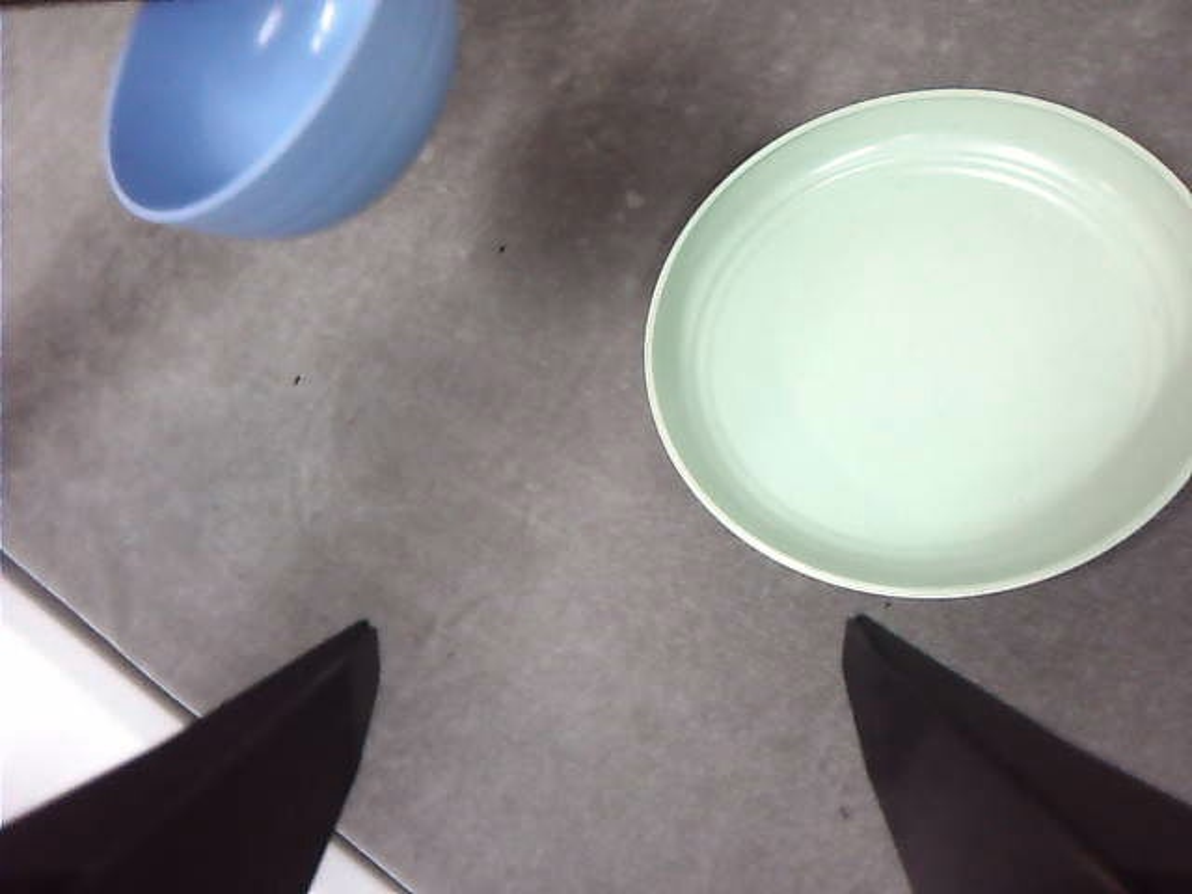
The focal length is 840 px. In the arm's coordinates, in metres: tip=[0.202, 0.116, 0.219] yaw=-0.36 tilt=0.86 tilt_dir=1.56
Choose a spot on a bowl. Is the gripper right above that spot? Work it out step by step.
Bowl: at (282, 103)
Where the gripper would land: (812, 749)
Offset right in the image: about -0.153 m
Offset up in the image: about 0.214 m
Image right, in the arm's axes = (cos(yaw), sin(yaw)) = (cos(-0.36), sin(-0.36)) = (0.936, -0.352)
Image up, in the arm's axes = (-sin(yaw), cos(yaw)) = (0.352, 0.936)
Move = offset right * image right + offset up * image up = -0.153 * (0.936, -0.352) + 0.214 * (0.352, 0.936) = (-0.068, 0.254) m
Goal = tip + move = (0.202, 0.116) + (-0.068, 0.254) = (0.134, 0.370) m
Distance to move = sqrt((-0.068)^2 + 0.254^2) = 0.263 m
Lined up (within 0.02 m)? 0.263 >= 0.02, so no
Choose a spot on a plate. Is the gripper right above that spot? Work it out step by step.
Plate: at (922, 343)
Where the gripper would land: (812, 749)
Offset right in the image: about 0.056 m
Offset up in the image: about 0.145 m
Image right, in the arm's axes = (cos(yaw), sin(yaw)) = (cos(-0.36), sin(-0.36)) = (0.936, -0.352)
Image up, in the arm's axes = (-sin(yaw), cos(yaw)) = (0.352, 0.936)
Move = offset right * image right + offset up * image up = 0.056 * (0.936, -0.352) + 0.145 * (0.352, 0.936) = (0.103, 0.116) m
Goal = tip + move = (0.202, 0.116) + (0.103, 0.116) = (0.305, 0.232) m
Distance to move = sqrt(0.103^2 + 0.116^2) = 0.155 m
Lined up (within 0.02 m)? 0.155 >= 0.02, so no
